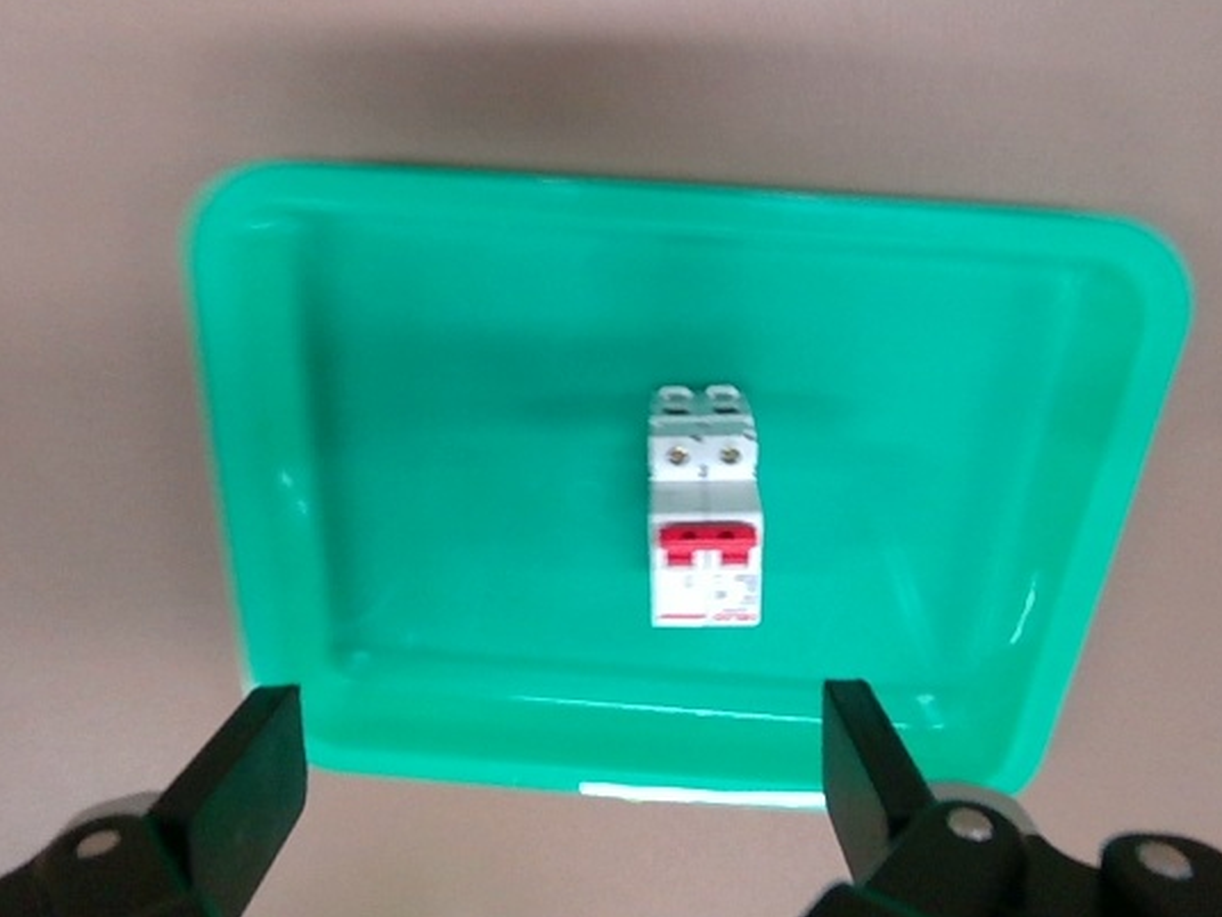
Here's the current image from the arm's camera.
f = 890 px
**Question:** Could you tell me the width of the green tray at (251, 395)? Use centimeters.
**Answer:** 33.2 cm.

**Question:** What's your best estimate of how long the breaker at (703, 512) is? Use centimeters.
**Answer:** 8.5 cm.

**Question:** What does the breaker at (703, 512) measure across? Use centimeters.
**Answer:** 3.5 cm.

